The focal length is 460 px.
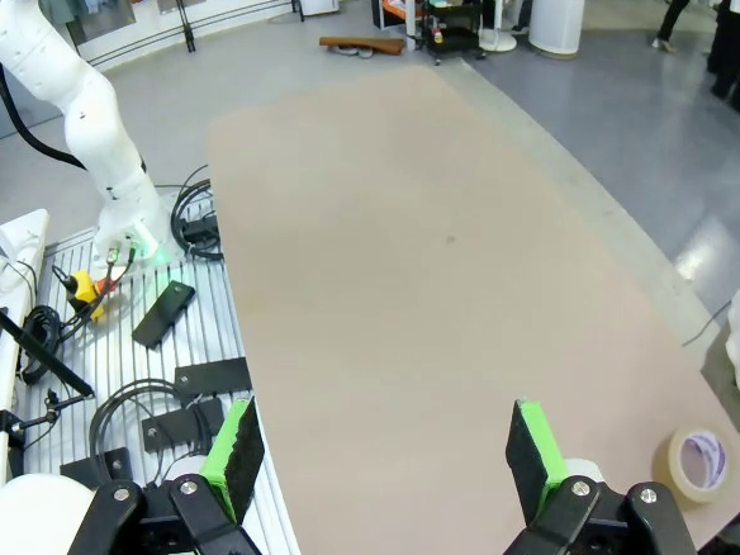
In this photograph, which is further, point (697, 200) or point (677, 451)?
point (697, 200)

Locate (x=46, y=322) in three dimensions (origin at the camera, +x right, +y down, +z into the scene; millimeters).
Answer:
(-683, 95, 799)

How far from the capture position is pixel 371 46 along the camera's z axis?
309.0 cm

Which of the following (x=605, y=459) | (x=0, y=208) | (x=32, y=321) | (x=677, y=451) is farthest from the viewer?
(x=0, y=208)

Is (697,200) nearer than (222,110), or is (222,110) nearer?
(697,200)

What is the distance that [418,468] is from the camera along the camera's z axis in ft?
1.681

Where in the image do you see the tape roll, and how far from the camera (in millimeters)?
(698, 463), 464 millimeters

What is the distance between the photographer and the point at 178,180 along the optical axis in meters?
2.207

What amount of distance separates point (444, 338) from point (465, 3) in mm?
2938

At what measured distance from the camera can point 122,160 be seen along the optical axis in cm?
78.2

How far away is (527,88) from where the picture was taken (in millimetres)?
2687

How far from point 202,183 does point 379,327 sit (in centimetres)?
64.3

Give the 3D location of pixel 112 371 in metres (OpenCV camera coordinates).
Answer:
(-0.497, 0.182, 0.778)

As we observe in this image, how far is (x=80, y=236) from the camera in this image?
1025 millimetres

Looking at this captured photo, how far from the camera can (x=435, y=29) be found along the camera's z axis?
9.485 feet

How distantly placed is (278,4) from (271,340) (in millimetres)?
4002

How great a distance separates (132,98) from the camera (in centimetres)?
294.0

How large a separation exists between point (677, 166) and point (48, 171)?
3914 millimetres
